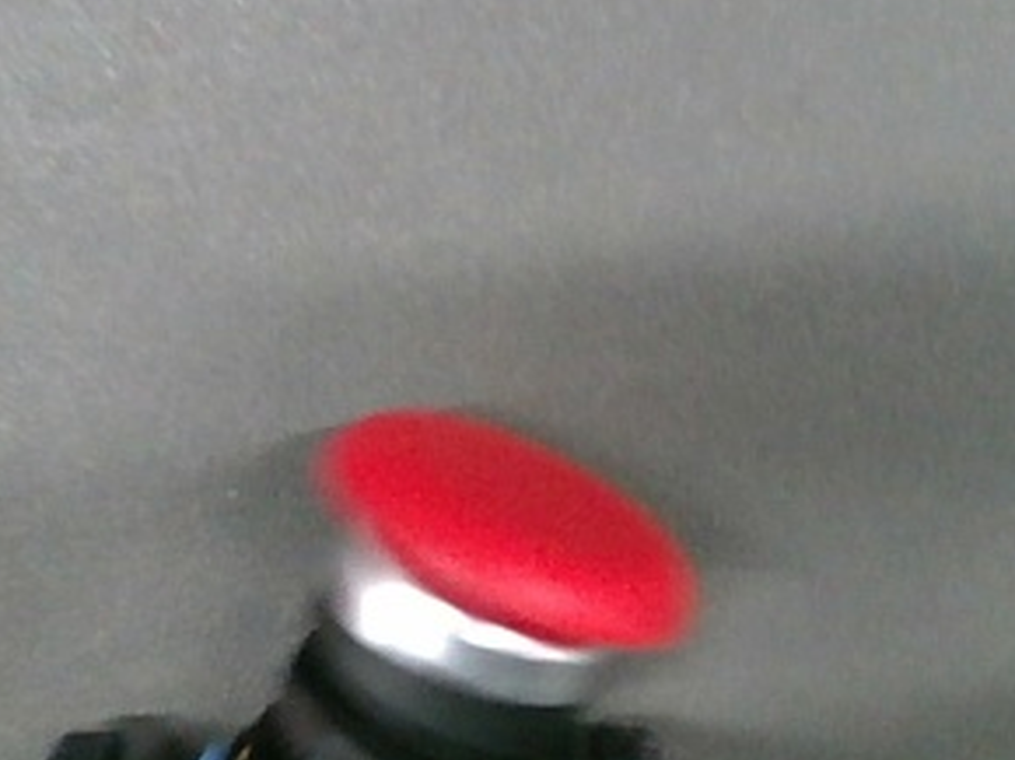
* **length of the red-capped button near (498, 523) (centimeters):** 3.8
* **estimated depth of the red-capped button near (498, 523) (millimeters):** 126
